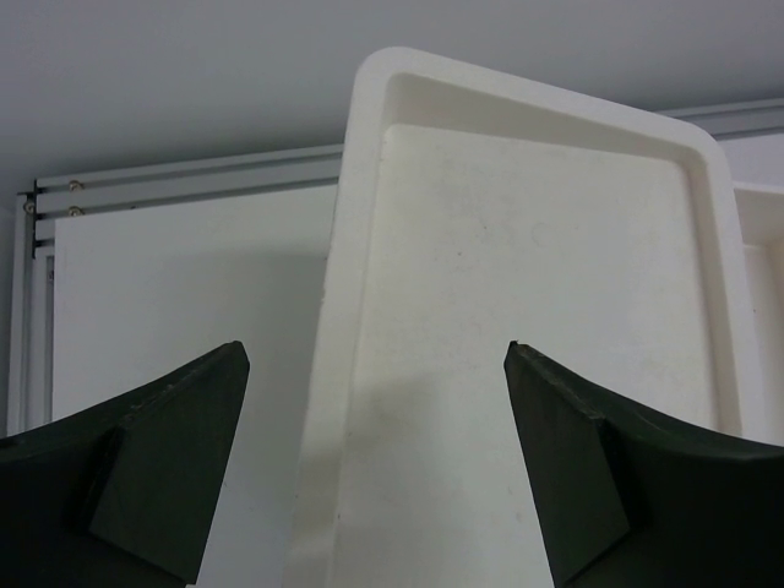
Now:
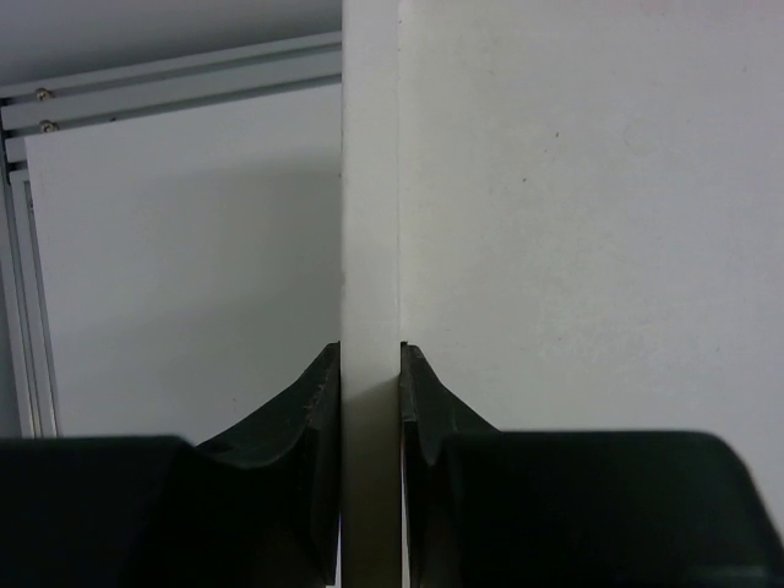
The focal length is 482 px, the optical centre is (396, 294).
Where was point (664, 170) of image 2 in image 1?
[555, 242]
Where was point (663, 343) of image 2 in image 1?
[559, 359]
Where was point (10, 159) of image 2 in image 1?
[38, 237]
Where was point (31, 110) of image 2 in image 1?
[62, 198]
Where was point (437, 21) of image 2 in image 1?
[401, 143]
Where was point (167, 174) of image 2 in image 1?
[176, 253]
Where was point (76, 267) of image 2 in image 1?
[86, 330]
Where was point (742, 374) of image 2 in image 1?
[617, 382]
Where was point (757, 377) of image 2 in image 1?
[628, 386]
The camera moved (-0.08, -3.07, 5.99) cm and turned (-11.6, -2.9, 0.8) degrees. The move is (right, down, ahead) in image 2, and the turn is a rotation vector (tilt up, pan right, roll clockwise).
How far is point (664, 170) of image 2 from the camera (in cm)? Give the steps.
In image 1: (555, 242)
Lens distortion: small
With the camera's turn undone = (555, 242) rotated by (11.6, 2.9, -0.8) degrees = (589, 135)
Shift in x = 589 − 664 = -75 px
Pixels from centre = 589 − 396 = 193 px
Depth = (focal length × move right − pixels from centre × move ahead) / shift = (482 × (-0.08) − 193 × 5.99) / (-75) = (-38.56 − 1156.07) / (-75) = -1194.63 / (-75) = 15.9 cm
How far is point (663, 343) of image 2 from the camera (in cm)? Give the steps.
In image 1: (559, 359)
Lens distortion: small
With the camera's turn undone = (559, 359) rotated by (11.6, 2.9, -0.8) degrees = (586, 259)
Shift in y = 259 − 343 = -84 px
Pixels from centre = 259 − 294 = -35 px
Depth = (focal length × move down − pixels from centre × move ahead) / shift = (482 × (-3.07) − (-35) × 5.99) / (-84) = (-1479.74 − (-209.65)) / (-84) = -1270.09 / (-84) = 15.1 cm
